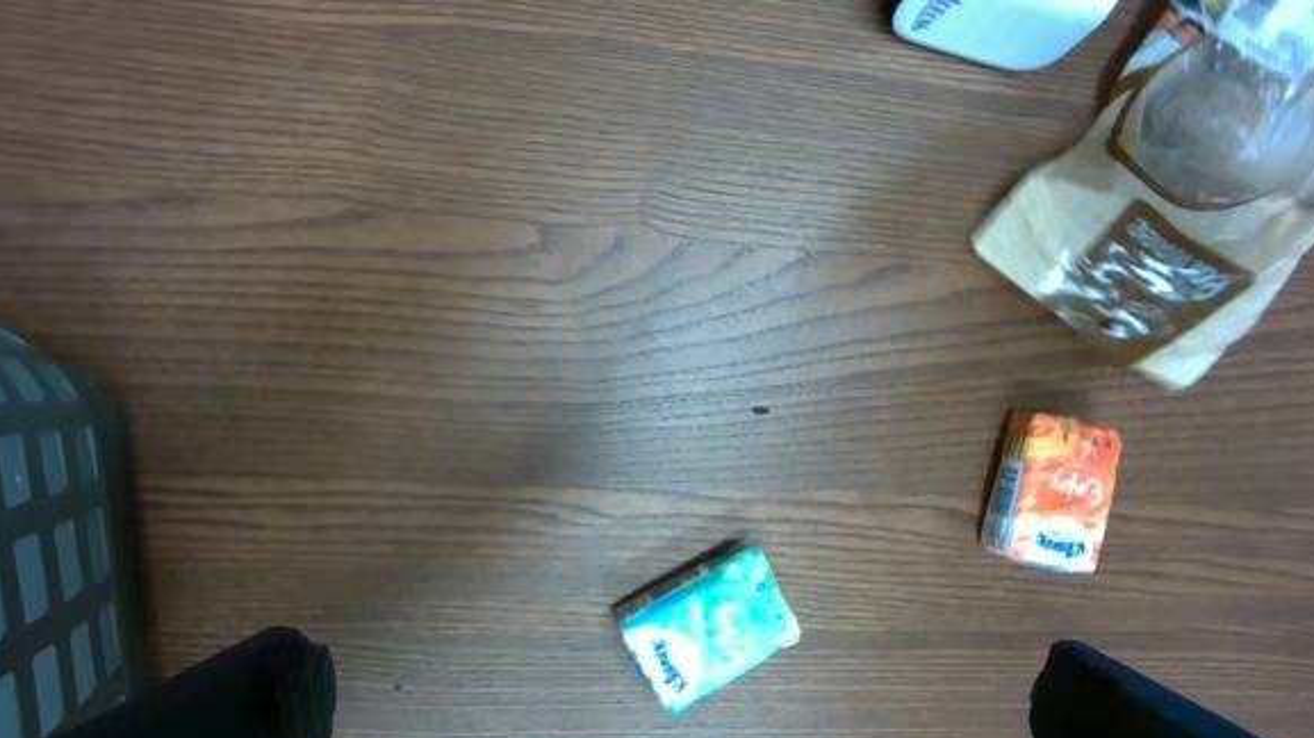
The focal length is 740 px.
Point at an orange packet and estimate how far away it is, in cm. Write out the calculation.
Location: (1044, 527)
Edge pixels: (1034, 566), (1070, 420)
Apparent size = √((1070 − 1034)² + (566 − 420)²) = 150 px
Real size ≈ 7.6 cm
Depth = focal length × real size ÷ apparent size = 740 × 7.6 ÷ 150 = 37.5 cm
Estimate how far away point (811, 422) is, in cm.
37.5
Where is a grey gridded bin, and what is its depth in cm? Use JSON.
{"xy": [42, 607], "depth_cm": 23.2}
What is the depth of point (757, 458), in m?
0.371
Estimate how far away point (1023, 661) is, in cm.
40.5
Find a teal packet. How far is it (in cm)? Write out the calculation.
Location: (709, 622)
Edge pixels: (639, 663), (777, 589)
Apparent size = √((777 − 639)² + (663 − 589)²) = 157 px
Real size ≈ 7.2 cm
Depth = focal length × real size ÷ apparent size = 740 × 7.2 ÷ 157 = 33.9 cm
